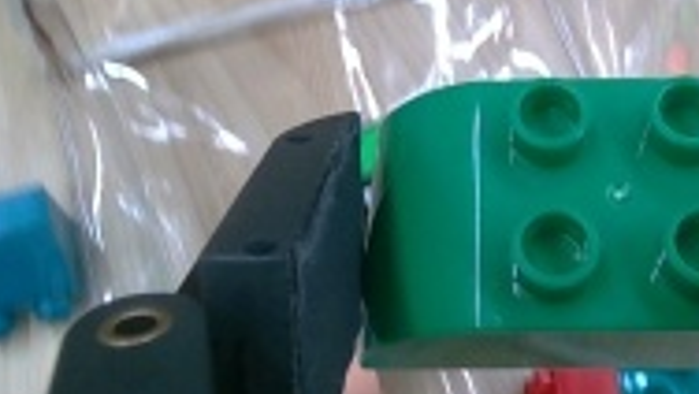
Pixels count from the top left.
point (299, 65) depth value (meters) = 0.316
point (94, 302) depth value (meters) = 0.279
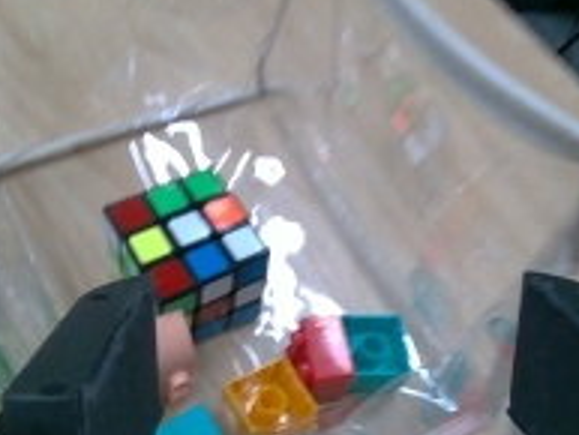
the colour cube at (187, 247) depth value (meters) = 0.280
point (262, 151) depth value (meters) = 0.398
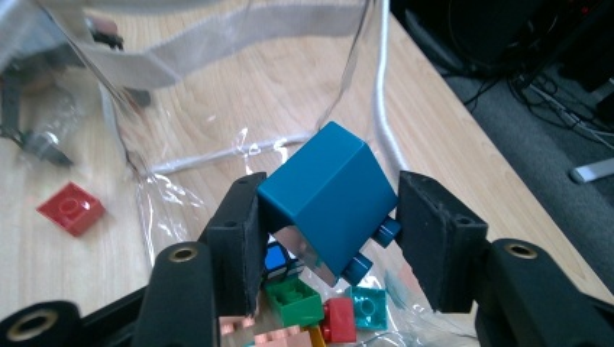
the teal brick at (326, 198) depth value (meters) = 0.082
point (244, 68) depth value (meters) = 0.400
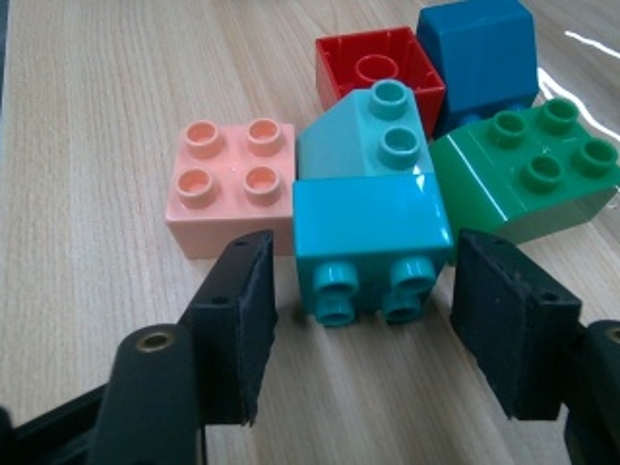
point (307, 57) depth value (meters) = 0.163
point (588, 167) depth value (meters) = 0.103
